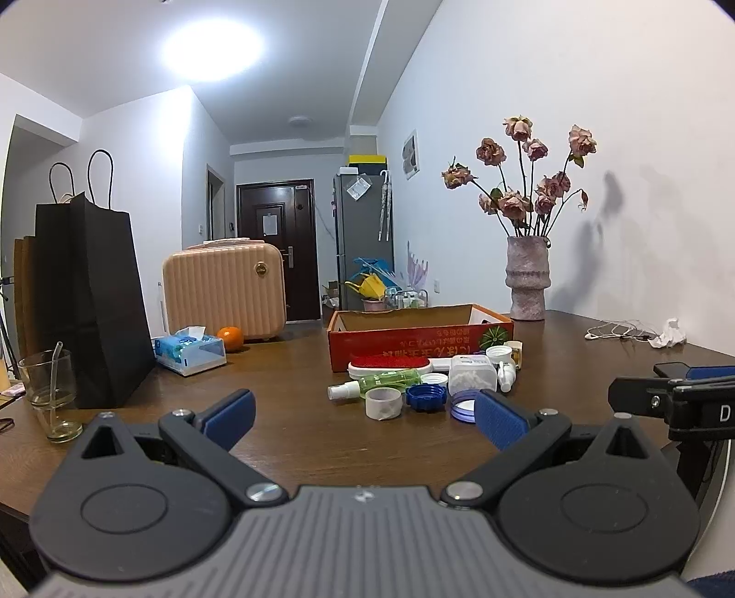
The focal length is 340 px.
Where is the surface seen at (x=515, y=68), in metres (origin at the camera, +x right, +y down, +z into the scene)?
(0.604, -0.961, 1.048)

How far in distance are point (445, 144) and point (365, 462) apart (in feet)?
6.701

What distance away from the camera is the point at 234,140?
13.848 feet

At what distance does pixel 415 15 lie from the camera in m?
1.691

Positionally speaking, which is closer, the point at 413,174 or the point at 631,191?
the point at 631,191

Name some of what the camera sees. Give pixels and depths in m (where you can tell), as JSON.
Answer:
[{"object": "blue cap", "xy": [426, 397], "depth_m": 0.409}, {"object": "black paper bag", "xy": [87, 299], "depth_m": 0.374}, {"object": "glass", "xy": [45, 393]}, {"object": "white jar", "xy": [473, 375], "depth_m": 0.435}, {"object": "green spray bottle", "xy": [377, 383], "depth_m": 0.455}, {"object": "red cardboard box", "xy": [421, 334], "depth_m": 0.575}]

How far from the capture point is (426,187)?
235.7 cm

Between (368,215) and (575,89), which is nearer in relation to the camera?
(575,89)

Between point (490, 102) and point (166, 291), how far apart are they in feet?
4.956

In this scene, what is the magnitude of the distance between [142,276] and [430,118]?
107.63 inches

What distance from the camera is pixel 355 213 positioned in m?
3.400

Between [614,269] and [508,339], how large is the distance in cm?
50.8

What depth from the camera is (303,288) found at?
515.1 centimetres

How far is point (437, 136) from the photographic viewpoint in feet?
6.675

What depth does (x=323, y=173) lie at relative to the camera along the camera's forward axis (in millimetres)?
4969

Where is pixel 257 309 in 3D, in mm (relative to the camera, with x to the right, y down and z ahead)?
(-260, 8, 800)

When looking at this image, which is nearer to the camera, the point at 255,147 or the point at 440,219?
the point at 440,219

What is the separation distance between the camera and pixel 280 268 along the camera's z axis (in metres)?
0.821
